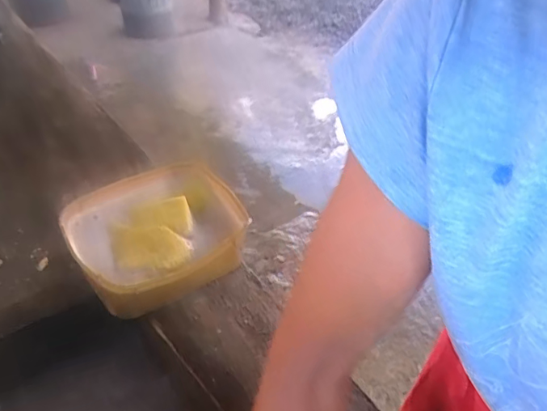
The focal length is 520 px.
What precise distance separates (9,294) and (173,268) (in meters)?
0.203

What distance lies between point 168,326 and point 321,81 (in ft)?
7.419

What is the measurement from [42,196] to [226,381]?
0.406 m

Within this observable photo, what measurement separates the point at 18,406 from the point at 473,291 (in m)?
0.552

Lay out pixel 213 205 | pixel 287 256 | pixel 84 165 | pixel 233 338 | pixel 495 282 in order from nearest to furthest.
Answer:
pixel 495 282 → pixel 233 338 → pixel 213 205 → pixel 84 165 → pixel 287 256

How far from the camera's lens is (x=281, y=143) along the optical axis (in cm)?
222.6

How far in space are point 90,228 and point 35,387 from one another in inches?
7.66

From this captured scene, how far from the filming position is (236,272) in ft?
2.151

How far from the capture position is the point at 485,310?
27.0 centimetres

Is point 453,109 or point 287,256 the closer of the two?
point 453,109

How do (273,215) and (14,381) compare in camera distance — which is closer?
(14,381)

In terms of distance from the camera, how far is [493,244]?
0.235 metres

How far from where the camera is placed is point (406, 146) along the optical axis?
244 millimetres

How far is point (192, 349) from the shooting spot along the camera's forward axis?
0.572 m

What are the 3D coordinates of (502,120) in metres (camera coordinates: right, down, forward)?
(0.094, -0.035, 0.214)

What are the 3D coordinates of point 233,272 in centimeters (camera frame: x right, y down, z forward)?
(-5.1, 8.4, 65.3)

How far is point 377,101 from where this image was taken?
25.2 cm

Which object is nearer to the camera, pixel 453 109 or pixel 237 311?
pixel 453 109

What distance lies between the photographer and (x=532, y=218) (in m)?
0.225

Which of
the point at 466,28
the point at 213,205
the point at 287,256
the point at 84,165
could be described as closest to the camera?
the point at 466,28

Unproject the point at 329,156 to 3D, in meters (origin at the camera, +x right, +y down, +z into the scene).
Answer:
(0.230, -0.202, 2.144)

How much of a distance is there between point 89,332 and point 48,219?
0.200m

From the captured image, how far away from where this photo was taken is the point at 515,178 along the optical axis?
0.216 meters
